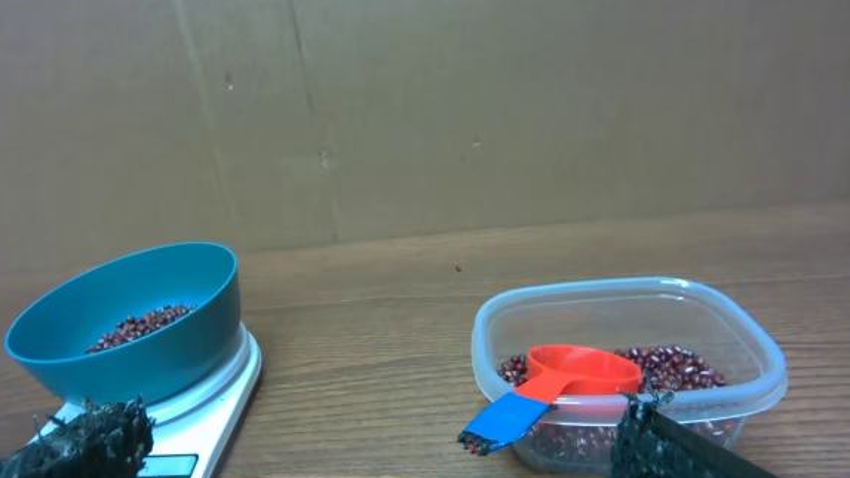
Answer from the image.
How much approach distance remains between the fingertips and the white scale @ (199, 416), in centimeters?
Answer:
19.5 cm.
Measured only along the gripper's pointing direction, how far away from the fingertips is the teal bowl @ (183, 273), in centimeters?
Answer:
32.3 cm.
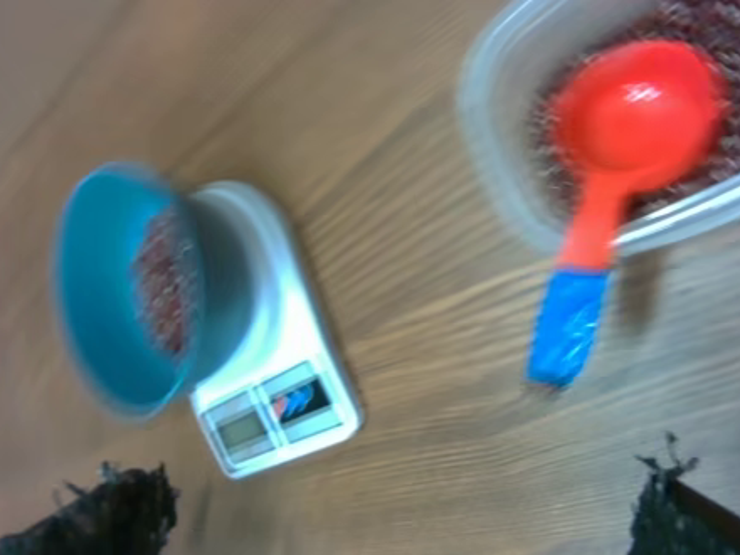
How much approach distance remains between the fingertips and the red spoon, in centimeters?
Answer:
17.4 cm.
Measured only along the gripper's pointing direction, how far away from the fingertips is the white scale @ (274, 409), in centimeters?
Answer:
26.7 cm.
